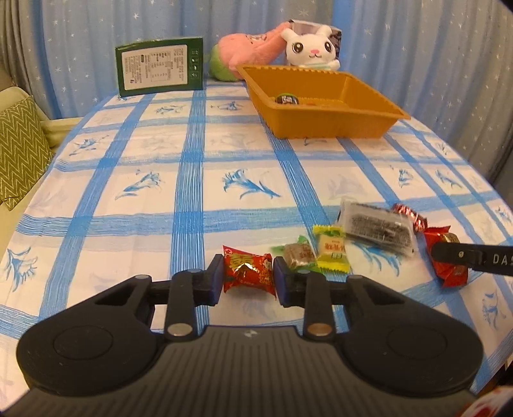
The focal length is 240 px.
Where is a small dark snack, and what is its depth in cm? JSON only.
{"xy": [287, 98], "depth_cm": 41.0}
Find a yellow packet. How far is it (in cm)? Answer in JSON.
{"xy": [331, 249], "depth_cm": 18.6}
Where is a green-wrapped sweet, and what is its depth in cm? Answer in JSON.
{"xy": [297, 253], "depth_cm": 17.8}
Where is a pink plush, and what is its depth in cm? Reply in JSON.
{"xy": [247, 51], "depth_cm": 49.8}
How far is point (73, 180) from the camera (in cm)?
24.3
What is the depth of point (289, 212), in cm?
23.3
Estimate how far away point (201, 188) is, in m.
0.25
